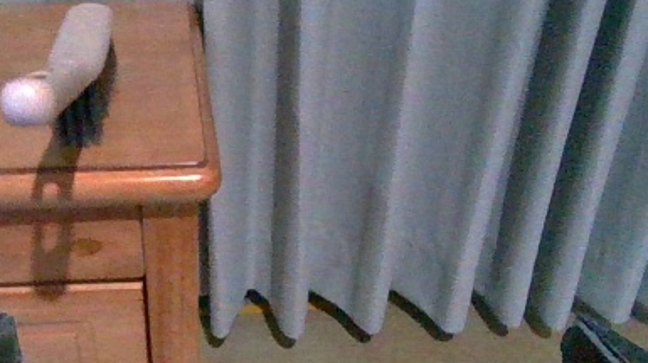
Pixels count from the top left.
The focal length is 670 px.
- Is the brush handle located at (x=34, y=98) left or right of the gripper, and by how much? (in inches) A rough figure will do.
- left by 4 in
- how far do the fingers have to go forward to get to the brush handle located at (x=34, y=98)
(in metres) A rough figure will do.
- about 0.25 m
